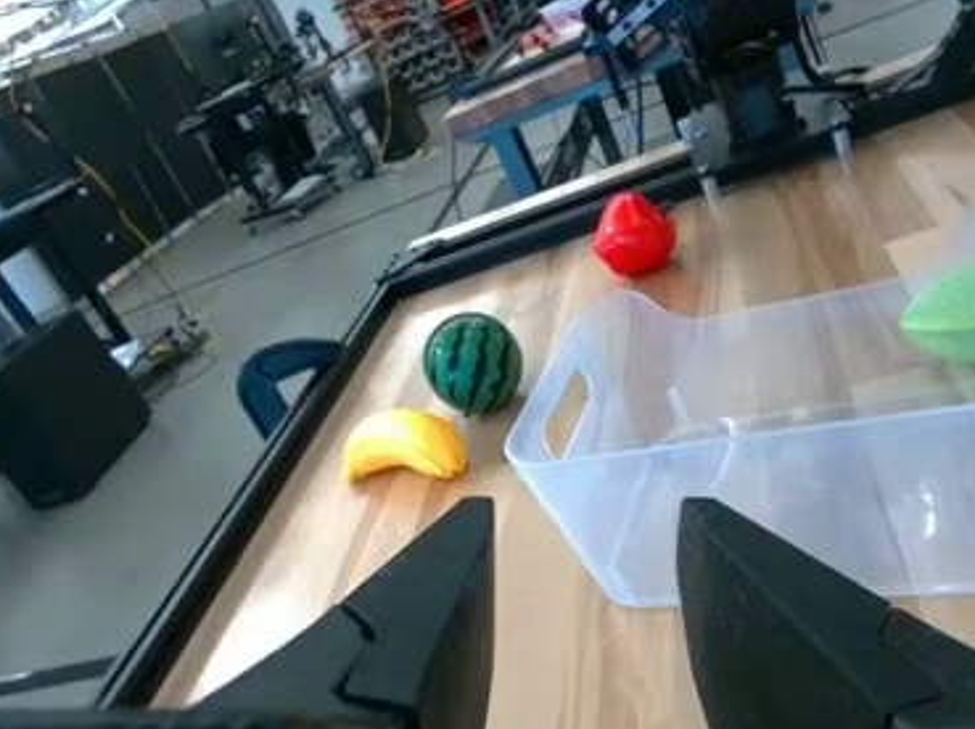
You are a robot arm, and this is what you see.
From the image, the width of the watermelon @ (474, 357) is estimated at 2.5 in.
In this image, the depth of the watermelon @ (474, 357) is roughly 20.5 in.
